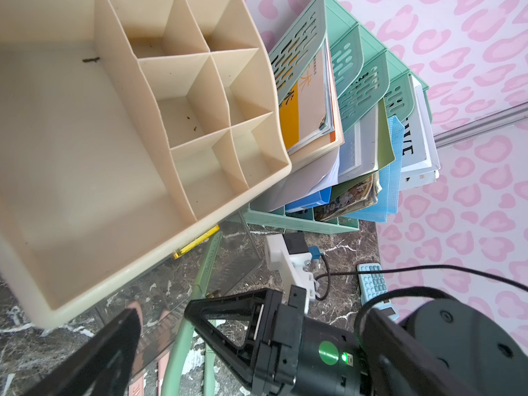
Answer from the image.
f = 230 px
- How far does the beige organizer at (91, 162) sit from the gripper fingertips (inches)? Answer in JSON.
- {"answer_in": 5.4}
